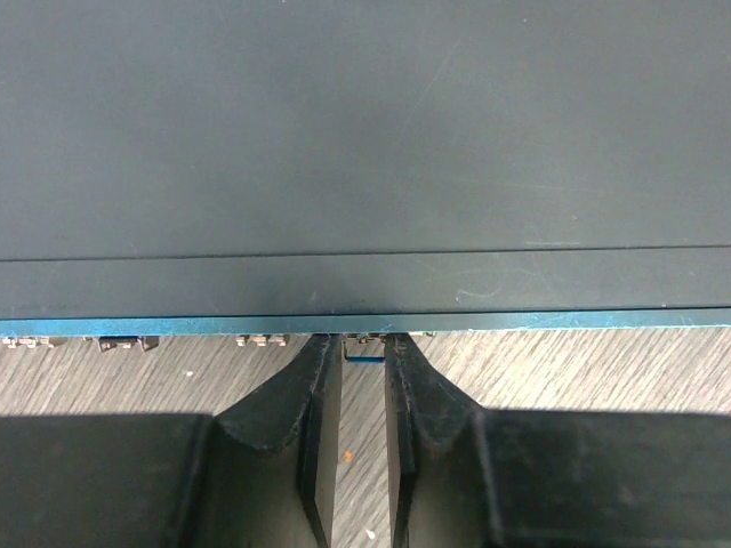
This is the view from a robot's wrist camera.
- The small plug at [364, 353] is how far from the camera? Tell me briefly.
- The small plug at [364, 353] lies at roughly 170mm from the camera.
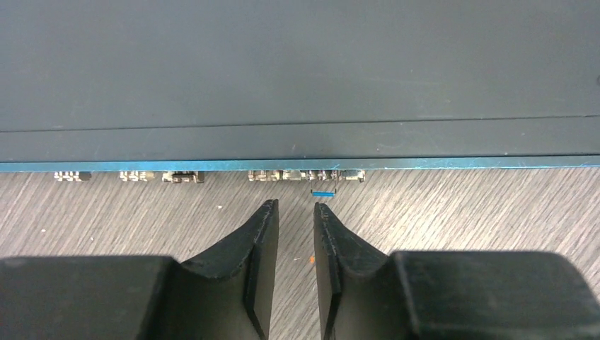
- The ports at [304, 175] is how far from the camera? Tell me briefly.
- The ports at [304, 175] lies at roughly 146mm from the camera.
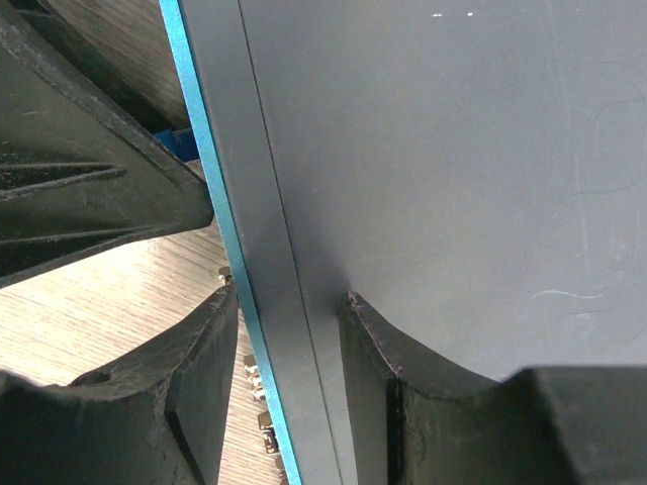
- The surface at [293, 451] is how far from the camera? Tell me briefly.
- The surface at [293, 451] lies at roughly 167mm from the camera.
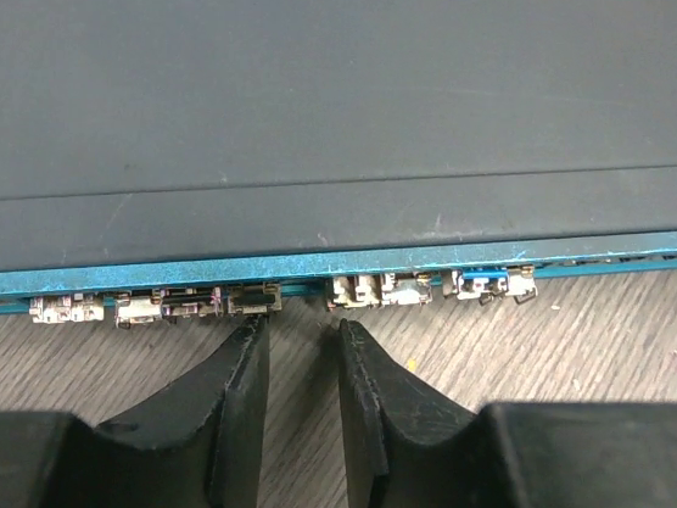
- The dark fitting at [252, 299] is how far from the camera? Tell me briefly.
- The dark fitting at [252, 299] lies at roughly 129mm from the camera.
